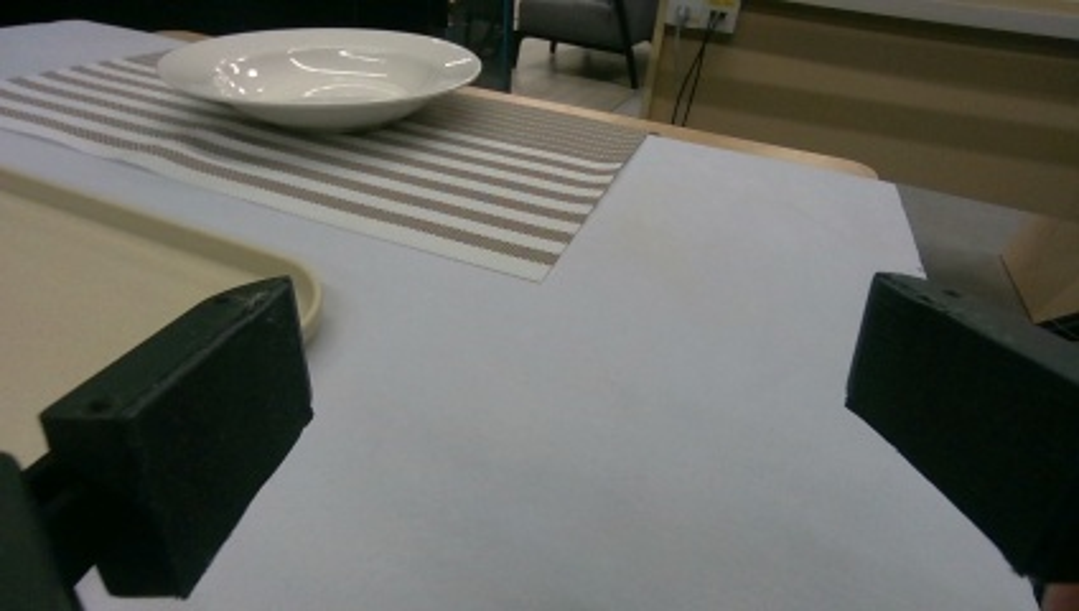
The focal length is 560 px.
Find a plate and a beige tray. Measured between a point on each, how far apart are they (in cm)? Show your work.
Plate: pixel (311, 80), depth ≈ 43.7 cm
Beige tray: pixel (105, 268), depth ≈ 22.3 cm
Difference across the image ≈ 16.4 cm
Depth difference = 43.7 - 22.3 = 21.4 cm
Straight-line distance = √(difference across the image² + depth difference²) = √(16.4² + 21.4²) = 27.0 cm
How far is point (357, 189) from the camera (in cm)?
30.5
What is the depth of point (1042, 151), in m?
1.220
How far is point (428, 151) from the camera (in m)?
0.358
